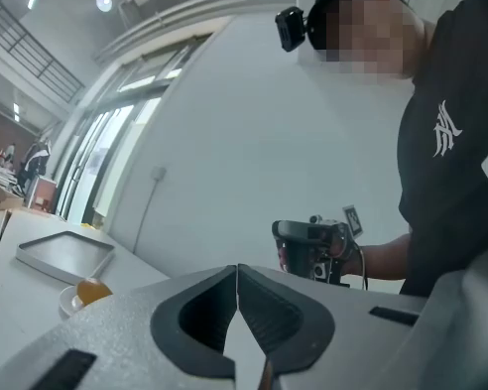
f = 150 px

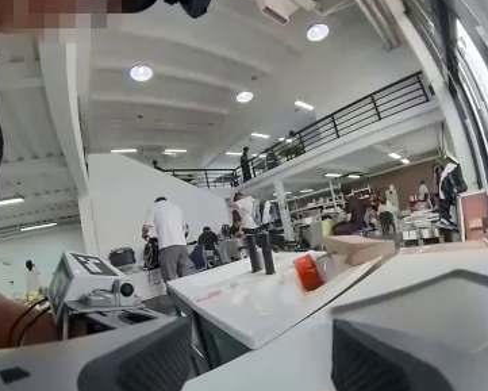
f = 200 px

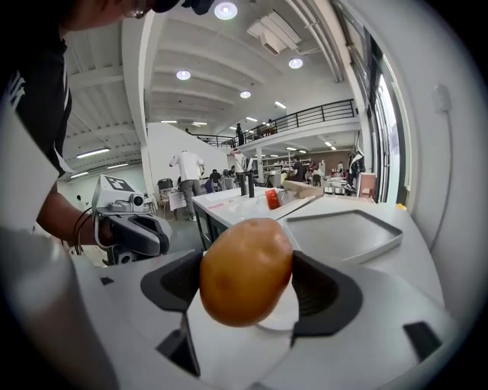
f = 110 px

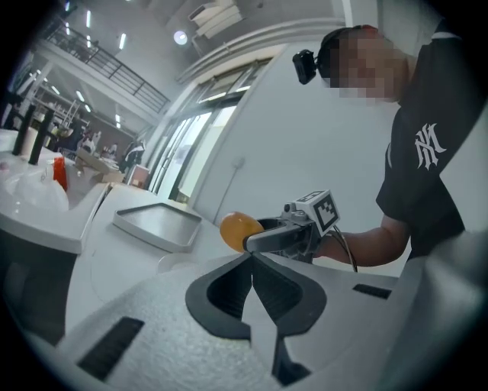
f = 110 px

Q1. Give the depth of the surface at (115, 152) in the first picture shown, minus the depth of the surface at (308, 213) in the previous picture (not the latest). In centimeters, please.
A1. 97.5

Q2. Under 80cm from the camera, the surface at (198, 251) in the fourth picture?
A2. yes

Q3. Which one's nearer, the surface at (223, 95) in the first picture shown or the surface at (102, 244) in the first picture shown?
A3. surface at (102, 244) in the first picture shown

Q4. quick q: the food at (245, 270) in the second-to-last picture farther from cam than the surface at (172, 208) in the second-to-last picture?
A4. no

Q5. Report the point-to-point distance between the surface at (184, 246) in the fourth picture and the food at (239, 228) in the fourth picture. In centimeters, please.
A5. 21.7

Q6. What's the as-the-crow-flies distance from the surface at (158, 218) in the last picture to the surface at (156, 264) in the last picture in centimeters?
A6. 27.0

